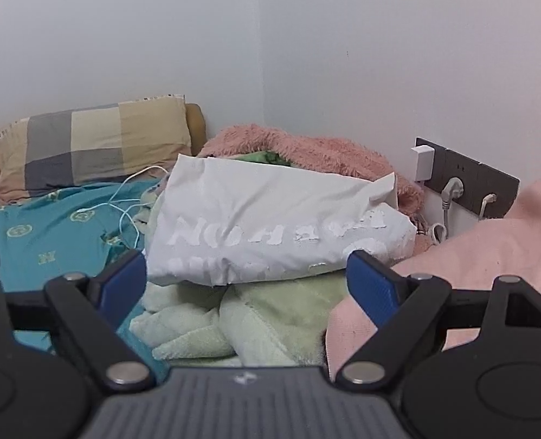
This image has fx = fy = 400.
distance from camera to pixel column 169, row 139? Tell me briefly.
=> Close to 123.0 cm.
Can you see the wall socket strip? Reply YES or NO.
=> YES
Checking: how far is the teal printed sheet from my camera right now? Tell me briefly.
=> Maybe 89.8 cm.
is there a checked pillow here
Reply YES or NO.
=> YES
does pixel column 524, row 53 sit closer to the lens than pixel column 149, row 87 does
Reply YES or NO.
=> YES
